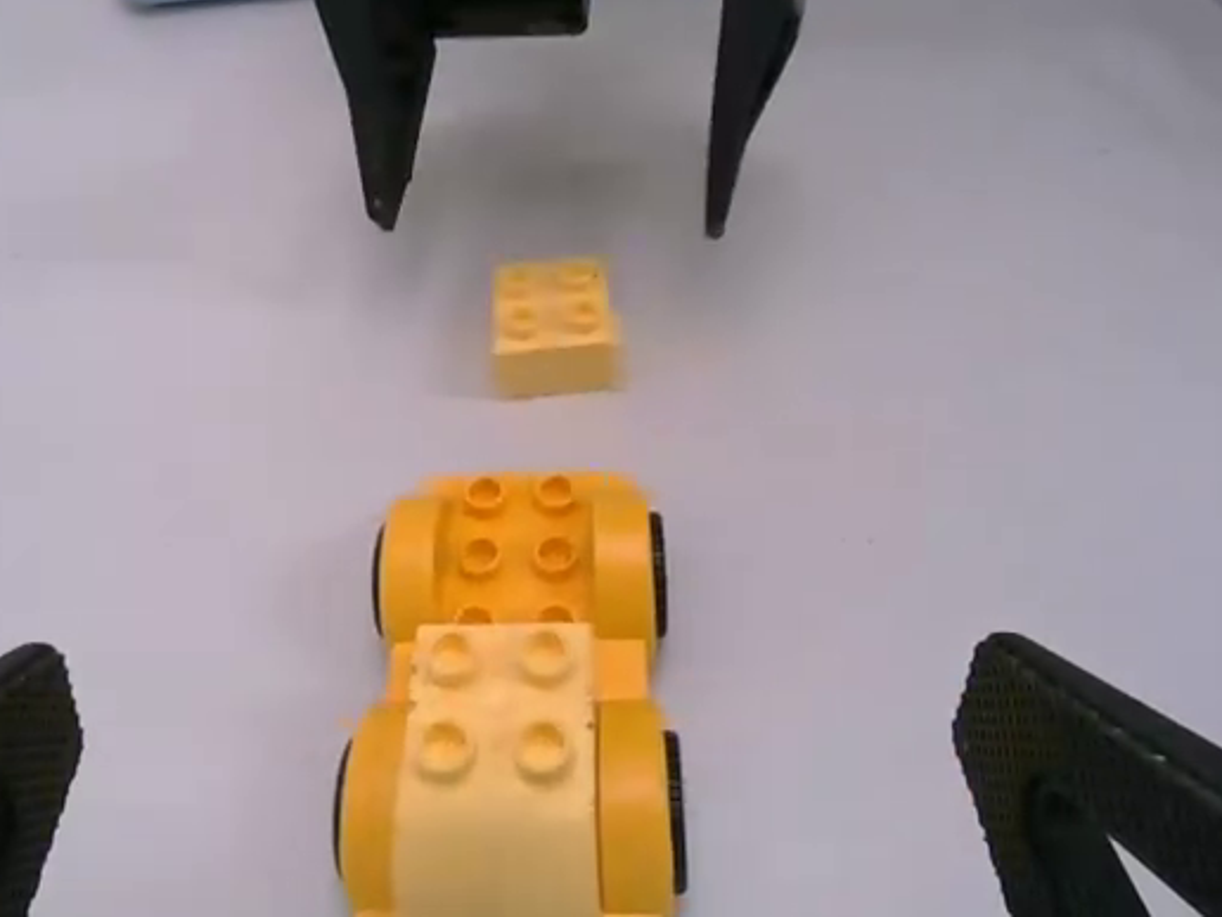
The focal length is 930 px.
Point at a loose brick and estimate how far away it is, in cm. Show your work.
Pixel: (552, 330)
Opposite edges: (490, 332), (615, 323)
Size in the image = √((615 − 490)² + (332 − 323)²) = 125 px
True size ≈ 3.4 cm
Depth = focal length × true size ÷ size in the image = 930 × 3.4 ÷ 125 = 25.3 cm
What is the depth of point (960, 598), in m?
0.203
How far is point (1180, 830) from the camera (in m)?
0.065
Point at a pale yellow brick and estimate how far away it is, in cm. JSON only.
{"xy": [496, 776], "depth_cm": 14.9}
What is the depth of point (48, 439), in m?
0.265
